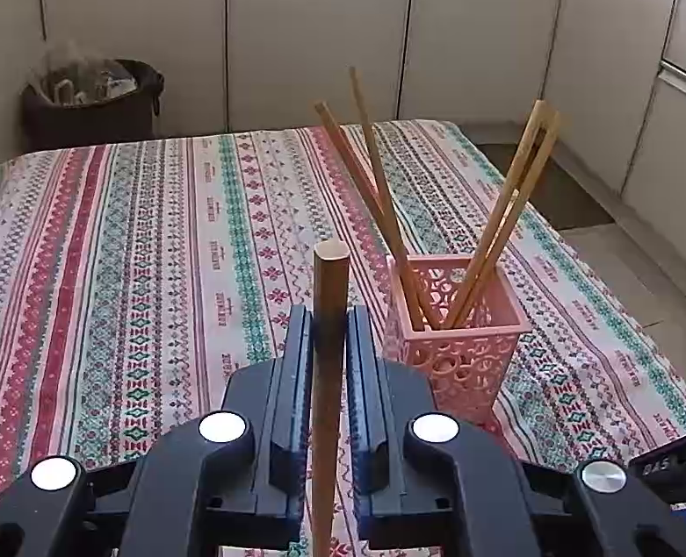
the surface at <18, 439> vs the surface at <486, 554> nearer camera = surface at <486, 554>
the surface at <74, 475> camera range (millimeters) = 69
measured depth of the surface at <148, 218> (millimeters) = 510
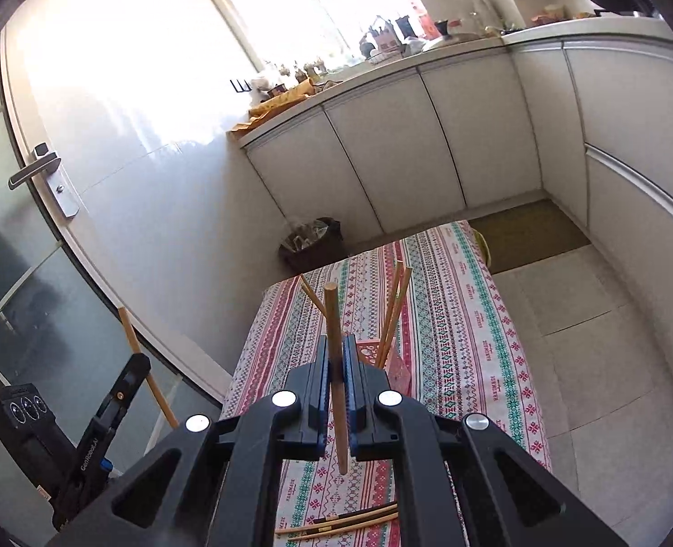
the surface at <562, 198> vs the surface at <146, 468> nearer camera = surface at <146, 468>
the surface at <322, 227> camera range (millimeters) = 1162
measured depth of the surface at <273, 42> (millimeters) = 1242
